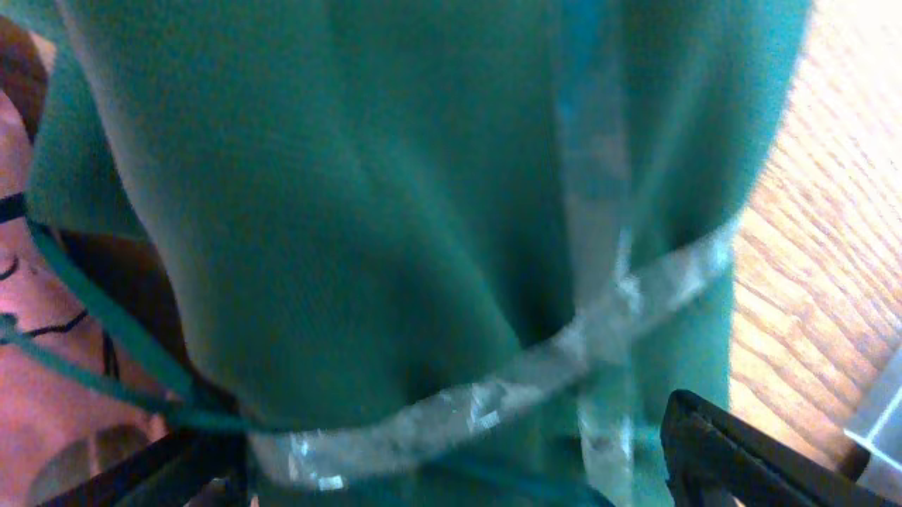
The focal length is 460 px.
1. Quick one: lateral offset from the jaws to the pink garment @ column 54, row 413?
About 0.063 metres to the left.
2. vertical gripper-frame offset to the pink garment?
Looks like 0.018 metres up.
